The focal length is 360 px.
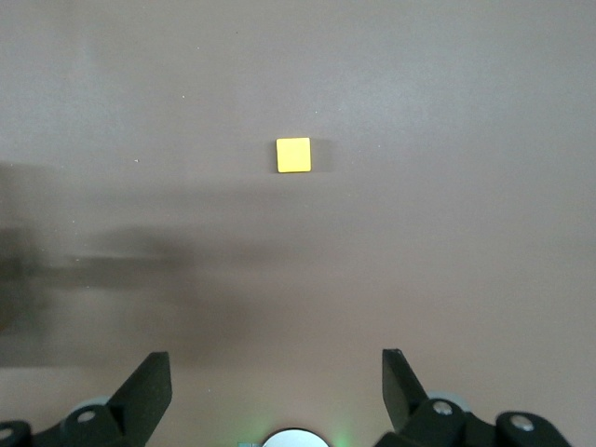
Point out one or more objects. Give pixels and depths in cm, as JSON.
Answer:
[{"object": "block", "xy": [293, 155], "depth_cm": 55.6}]

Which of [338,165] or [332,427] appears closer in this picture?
[338,165]

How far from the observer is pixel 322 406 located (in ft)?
2.29

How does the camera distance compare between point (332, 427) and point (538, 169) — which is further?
point (332, 427)

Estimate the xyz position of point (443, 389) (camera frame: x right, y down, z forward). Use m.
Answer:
(0.272, 0.312, 0.678)

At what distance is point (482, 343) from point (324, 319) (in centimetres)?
29.2

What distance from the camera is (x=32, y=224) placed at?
2.088ft

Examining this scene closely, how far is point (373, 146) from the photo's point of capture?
22.91 inches

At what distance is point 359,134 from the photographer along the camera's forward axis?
0.58 m

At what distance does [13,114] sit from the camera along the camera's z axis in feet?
1.95

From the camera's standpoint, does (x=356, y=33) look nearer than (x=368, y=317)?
Yes

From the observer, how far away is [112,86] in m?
0.58

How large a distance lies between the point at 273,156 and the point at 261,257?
175mm

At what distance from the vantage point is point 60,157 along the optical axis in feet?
1.99

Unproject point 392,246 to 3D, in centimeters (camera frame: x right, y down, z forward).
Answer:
(15.8, 3.7, 61.8)

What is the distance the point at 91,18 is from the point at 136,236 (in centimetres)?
35.2

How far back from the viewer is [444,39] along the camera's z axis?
54.0cm

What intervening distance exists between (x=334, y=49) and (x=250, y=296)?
1.426ft
